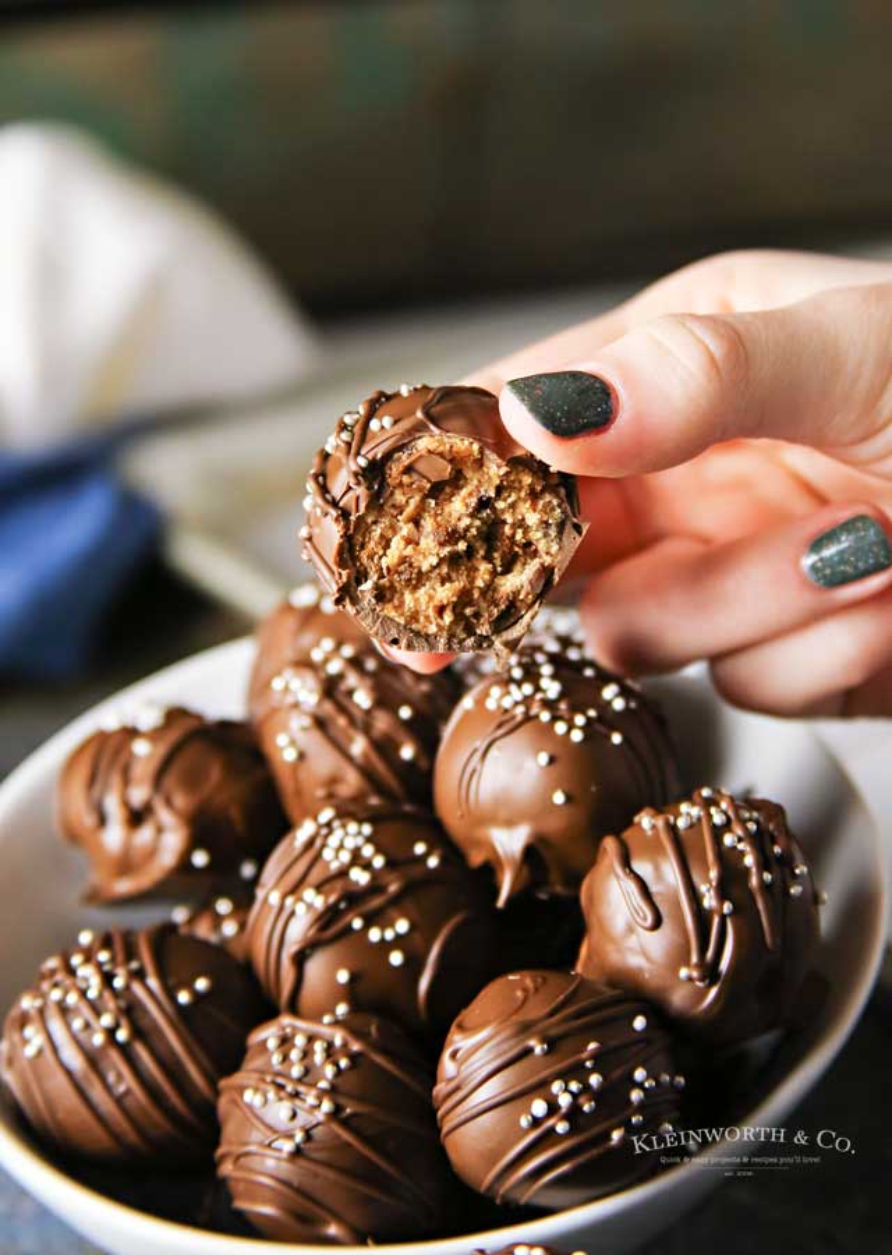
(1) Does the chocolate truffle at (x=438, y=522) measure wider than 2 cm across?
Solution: yes
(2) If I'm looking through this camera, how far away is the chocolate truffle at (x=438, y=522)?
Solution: 10 in
